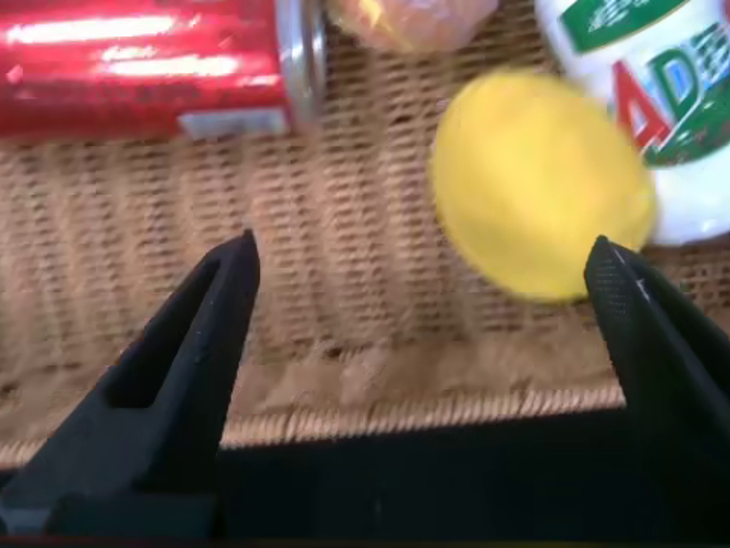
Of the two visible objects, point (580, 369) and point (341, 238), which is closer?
point (580, 369)

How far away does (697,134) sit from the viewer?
0.150 m

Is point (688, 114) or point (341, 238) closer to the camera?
point (688, 114)

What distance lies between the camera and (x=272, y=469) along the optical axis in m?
0.232

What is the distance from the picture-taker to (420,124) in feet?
0.683

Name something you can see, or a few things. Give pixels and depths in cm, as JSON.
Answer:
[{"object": "white bottle", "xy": [677, 122], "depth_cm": 15.1}, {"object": "yellow fruit", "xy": [540, 183], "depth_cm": 14.3}]

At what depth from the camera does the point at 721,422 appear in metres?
0.074

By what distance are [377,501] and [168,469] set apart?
0.178 metres

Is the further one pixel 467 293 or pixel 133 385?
pixel 467 293

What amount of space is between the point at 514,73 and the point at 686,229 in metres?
0.076

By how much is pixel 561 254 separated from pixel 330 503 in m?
0.161

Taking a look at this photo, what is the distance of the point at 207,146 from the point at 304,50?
0.077m

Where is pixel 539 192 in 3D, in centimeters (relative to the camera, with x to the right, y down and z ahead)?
(5.1, -2.4, 14.3)

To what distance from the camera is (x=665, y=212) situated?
0.518 ft

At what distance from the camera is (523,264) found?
0.501 ft

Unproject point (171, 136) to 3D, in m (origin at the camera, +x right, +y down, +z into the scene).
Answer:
(-0.069, -0.049, 0.178)

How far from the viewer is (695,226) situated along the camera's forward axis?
15.7 centimetres

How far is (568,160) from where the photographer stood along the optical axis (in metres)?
0.142
